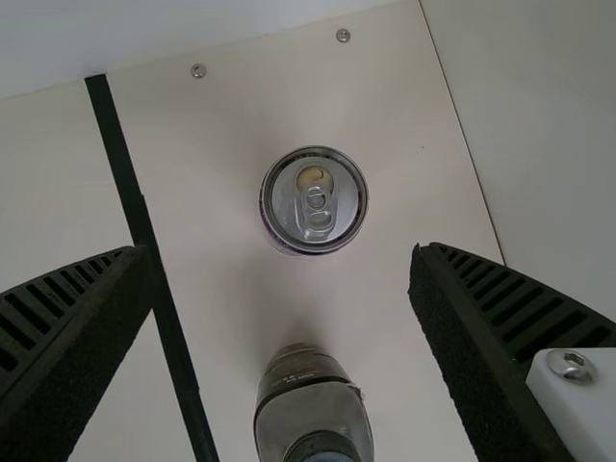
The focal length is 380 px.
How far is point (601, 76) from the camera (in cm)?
22.1
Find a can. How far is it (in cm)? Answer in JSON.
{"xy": [313, 194], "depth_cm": 19.2}
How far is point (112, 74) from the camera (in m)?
0.335
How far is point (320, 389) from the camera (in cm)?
21.4
